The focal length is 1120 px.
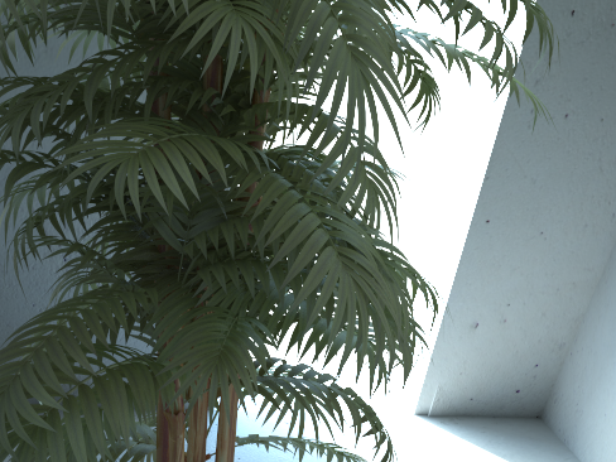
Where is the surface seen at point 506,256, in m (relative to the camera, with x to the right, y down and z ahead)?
(0.57, 0.07, 3.20)

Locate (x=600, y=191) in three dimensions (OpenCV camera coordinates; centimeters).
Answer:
(80, -11, 302)

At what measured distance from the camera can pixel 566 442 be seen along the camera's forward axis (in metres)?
3.51

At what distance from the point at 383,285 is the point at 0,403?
45 cm

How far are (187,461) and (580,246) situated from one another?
1763 millimetres

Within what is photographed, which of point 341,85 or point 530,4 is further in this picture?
point 530,4

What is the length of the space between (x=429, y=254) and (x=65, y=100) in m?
2.26

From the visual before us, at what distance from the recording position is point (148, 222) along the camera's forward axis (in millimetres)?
1573

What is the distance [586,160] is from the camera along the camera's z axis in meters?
2.94

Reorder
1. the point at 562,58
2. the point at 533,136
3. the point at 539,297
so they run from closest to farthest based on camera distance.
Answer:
1. the point at 562,58
2. the point at 533,136
3. the point at 539,297

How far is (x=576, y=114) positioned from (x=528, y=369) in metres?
1.07

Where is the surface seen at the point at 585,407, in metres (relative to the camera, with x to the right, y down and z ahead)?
(0.84, 0.53, 3.36)

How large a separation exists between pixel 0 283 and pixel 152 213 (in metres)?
1.74

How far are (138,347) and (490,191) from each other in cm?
118

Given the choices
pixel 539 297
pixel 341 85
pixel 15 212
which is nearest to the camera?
pixel 341 85

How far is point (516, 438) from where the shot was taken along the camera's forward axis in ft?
11.7

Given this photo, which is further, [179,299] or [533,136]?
[533,136]

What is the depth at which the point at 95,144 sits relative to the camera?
128 cm

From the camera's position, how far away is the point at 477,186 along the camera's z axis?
119 inches

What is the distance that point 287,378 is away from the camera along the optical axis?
166 centimetres

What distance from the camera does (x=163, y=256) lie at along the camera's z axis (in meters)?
1.70

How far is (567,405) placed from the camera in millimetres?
3515

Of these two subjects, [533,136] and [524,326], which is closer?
[533,136]
